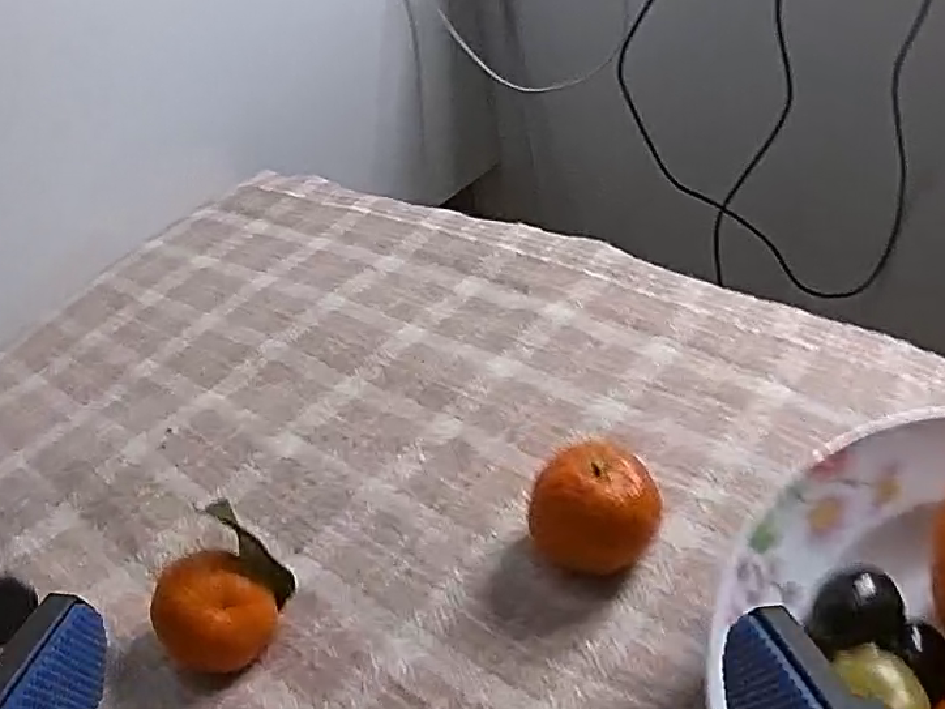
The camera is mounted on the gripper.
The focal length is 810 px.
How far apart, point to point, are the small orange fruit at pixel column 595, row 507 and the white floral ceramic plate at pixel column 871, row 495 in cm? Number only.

8.3

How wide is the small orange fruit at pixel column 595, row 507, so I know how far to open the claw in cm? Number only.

3.8

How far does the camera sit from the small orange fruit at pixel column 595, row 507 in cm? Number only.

21.9

